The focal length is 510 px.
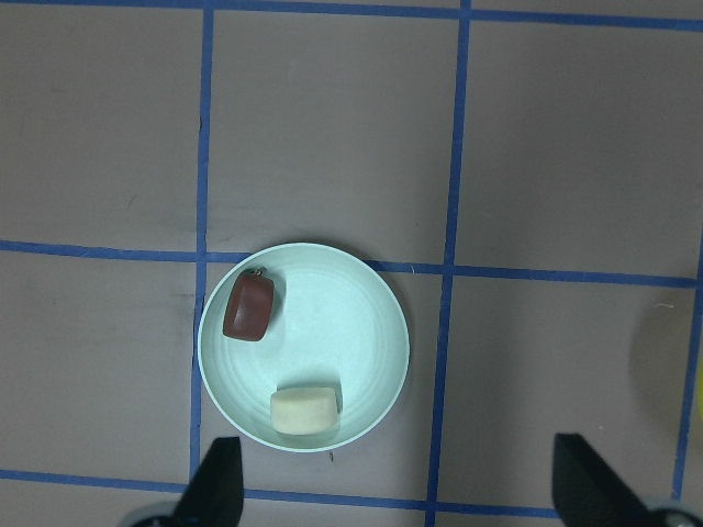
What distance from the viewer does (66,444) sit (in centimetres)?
52.2

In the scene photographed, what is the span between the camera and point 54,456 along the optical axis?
0.523 metres

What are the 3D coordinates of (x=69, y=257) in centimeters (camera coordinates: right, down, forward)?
(-28.7, -0.5, 50.9)

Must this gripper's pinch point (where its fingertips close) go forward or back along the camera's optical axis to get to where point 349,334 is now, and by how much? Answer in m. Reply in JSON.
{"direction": "forward", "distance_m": 0.341}

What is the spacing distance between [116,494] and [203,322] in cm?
21.4

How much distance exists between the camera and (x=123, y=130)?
1.633 feet

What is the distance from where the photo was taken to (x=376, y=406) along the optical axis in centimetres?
49.1

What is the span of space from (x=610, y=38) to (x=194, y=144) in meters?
0.408

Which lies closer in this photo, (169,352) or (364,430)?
(364,430)

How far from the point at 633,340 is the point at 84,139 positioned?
573mm

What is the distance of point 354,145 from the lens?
492 mm

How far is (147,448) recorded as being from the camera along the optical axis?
519mm

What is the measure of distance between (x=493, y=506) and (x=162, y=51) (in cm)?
55.7

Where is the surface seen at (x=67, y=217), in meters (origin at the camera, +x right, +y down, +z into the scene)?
(-0.288, -0.045, 0.506)

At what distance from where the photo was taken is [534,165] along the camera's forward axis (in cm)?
48.7

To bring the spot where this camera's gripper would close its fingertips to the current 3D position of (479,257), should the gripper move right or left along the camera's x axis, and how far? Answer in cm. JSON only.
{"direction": "right", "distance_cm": 10.8}

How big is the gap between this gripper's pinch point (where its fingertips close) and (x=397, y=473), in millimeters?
385

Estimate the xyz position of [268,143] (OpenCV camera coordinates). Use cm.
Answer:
(-8.5, -11.6, 49.4)

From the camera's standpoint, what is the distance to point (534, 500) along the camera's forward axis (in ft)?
1.670

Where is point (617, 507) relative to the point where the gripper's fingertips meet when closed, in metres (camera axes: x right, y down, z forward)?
(0.046, -0.005, -0.049)

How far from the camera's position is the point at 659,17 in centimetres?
47.3

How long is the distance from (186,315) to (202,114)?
0.199 metres

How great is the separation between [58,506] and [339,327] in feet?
1.153
